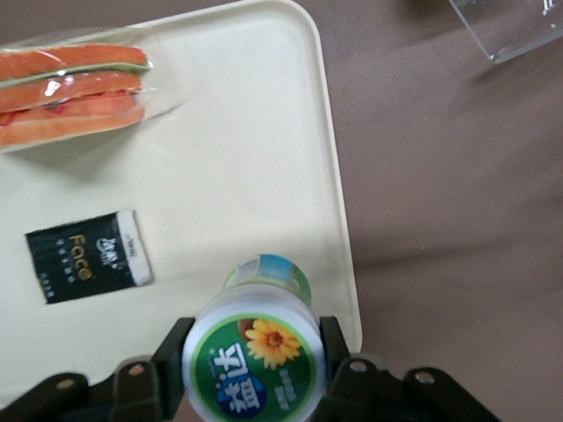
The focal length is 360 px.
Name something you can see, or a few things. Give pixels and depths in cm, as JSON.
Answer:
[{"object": "tray", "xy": [261, 170], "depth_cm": 25.3}, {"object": "green gum", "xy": [253, 363], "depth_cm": 12.9}]

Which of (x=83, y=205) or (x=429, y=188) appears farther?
(x=83, y=205)

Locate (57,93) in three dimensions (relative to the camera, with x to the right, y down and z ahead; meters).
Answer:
(-0.123, -0.065, 0.195)

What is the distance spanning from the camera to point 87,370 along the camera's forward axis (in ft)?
0.949

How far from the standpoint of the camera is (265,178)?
254 mm

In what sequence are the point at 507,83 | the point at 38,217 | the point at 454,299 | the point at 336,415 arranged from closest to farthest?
the point at 336,415 < the point at 507,83 < the point at 454,299 < the point at 38,217

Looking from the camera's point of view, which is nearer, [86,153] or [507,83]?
[507,83]

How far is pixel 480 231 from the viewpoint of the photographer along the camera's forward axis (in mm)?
245

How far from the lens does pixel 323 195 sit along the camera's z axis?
0.821ft

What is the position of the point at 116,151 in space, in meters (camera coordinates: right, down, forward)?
(-0.121, -0.044, 0.262)

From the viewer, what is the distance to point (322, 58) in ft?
0.768

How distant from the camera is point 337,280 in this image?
257 mm

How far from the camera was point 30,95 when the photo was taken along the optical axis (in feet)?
0.597

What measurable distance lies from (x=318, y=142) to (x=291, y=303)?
0.139 m

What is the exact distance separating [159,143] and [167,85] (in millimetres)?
42

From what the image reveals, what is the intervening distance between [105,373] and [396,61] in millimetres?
321

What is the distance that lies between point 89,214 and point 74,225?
0.085 ft

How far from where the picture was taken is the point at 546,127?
0.231 meters
